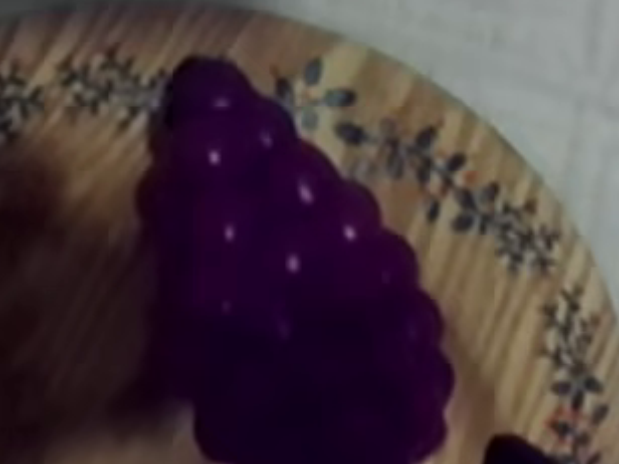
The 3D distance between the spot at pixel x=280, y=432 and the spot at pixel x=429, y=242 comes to 73 millimetres.
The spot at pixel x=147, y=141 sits 209 millimetres from the camera.
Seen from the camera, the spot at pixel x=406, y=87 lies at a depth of 221 millimetres.
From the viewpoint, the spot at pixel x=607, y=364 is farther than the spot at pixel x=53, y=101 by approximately 40 millimetres.
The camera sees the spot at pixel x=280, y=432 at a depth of 189 millimetres.
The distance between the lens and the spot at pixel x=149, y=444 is 218 millimetres.
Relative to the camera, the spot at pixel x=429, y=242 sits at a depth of 226 millimetres.
